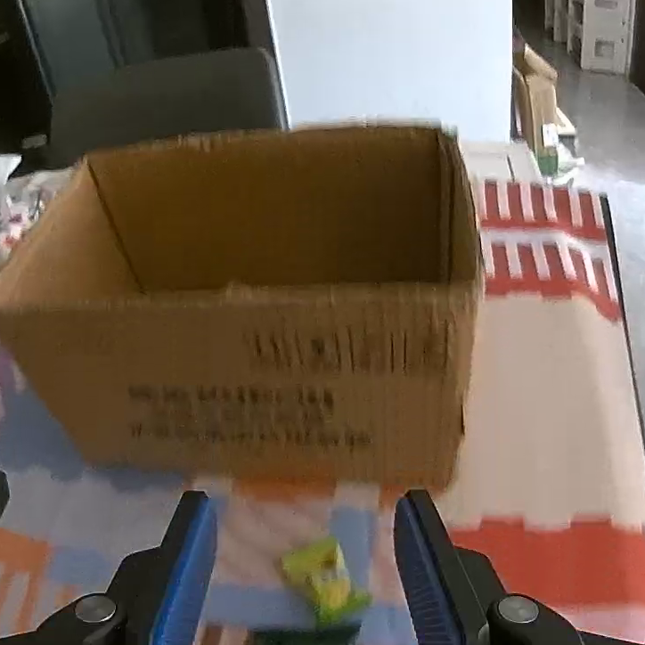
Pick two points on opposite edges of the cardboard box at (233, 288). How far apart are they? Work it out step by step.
Real span ≈ 19.8 cm
Edge pixels: (223, 472), (243, 132)
Span in the image = √((243 - 223)² + (472 - 132)²) = 341 px
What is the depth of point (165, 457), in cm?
31.1
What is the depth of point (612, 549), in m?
0.252
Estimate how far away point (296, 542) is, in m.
0.289
